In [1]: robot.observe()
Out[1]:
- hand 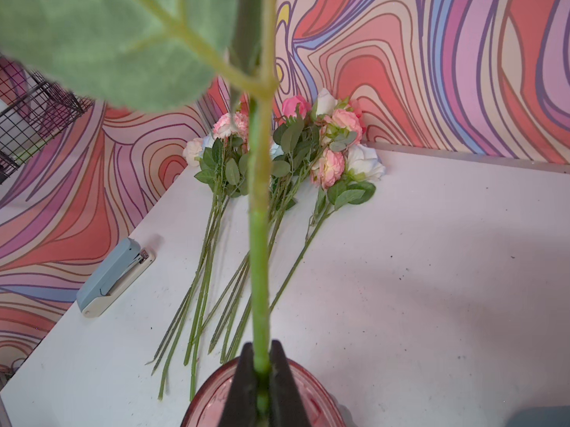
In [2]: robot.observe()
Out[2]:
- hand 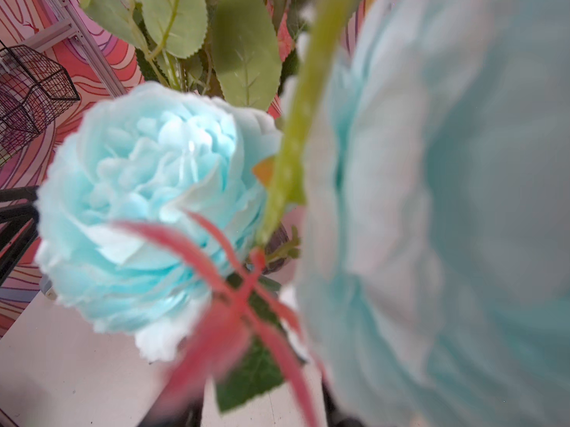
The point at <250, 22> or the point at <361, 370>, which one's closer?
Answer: point at <361, 370>
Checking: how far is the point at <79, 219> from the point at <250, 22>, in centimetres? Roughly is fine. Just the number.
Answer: 12
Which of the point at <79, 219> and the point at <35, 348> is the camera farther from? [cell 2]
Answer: point at <35, 348>
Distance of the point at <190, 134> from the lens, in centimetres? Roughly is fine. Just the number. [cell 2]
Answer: 8
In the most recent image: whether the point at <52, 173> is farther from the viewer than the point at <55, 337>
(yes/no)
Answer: no
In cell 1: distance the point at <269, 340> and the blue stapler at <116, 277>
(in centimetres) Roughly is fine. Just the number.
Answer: 50
